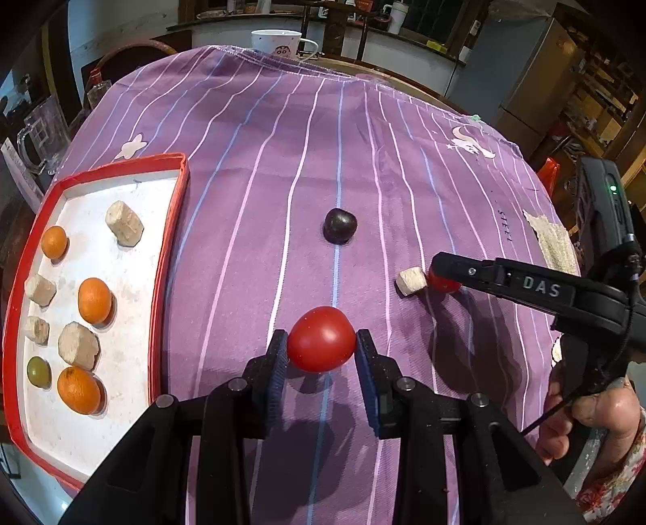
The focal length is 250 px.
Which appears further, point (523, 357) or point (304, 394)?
point (523, 357)

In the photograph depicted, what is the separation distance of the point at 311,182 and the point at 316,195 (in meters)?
0.019

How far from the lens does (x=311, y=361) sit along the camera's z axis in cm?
10.7

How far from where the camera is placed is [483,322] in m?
0.203

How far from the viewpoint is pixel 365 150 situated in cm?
28.5

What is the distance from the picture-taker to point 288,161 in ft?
0.813

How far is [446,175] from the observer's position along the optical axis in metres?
0.304

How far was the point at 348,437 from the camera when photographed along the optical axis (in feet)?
0.464

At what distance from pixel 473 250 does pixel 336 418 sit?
0.227 meters

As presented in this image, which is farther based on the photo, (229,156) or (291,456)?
(229,156)

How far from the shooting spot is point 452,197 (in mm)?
282

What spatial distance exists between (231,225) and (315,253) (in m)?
0.076

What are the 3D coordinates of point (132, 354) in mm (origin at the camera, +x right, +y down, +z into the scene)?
(-139, 60, 135)

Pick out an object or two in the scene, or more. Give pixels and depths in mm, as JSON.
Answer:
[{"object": "red-rimmed tray", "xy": [167, 257], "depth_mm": 158}, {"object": "red tomato", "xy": [323, 339], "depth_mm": 107}, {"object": "dark plum", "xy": [339, 226], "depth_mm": 201}]

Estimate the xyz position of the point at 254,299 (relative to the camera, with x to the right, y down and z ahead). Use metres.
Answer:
(-0.049, 0.020, 0.176)

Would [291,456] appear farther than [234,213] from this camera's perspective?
No

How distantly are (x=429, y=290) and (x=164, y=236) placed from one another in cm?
22.1

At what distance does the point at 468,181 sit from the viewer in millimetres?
306
